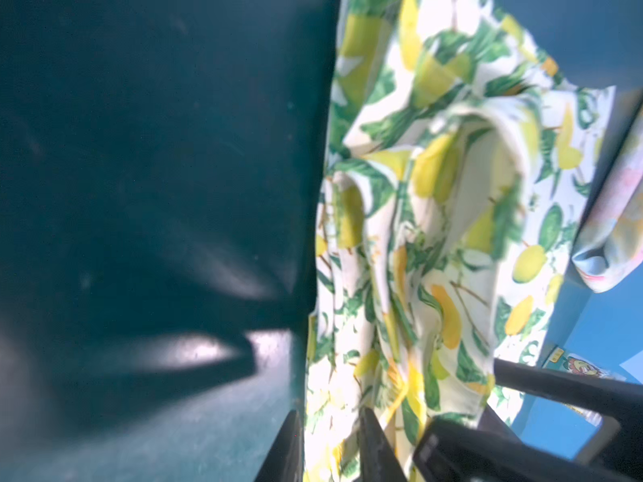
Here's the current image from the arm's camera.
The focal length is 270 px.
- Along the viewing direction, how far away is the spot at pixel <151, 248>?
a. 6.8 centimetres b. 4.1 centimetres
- a.
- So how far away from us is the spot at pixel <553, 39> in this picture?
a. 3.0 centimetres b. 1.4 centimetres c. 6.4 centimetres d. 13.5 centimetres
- d.
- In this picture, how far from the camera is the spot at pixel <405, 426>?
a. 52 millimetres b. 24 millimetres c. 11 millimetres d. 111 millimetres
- d.
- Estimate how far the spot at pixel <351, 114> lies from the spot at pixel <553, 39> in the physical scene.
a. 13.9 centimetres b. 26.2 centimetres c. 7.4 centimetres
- a.
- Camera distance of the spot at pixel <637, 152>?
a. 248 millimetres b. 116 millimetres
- a.
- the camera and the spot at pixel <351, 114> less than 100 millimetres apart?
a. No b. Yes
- b.
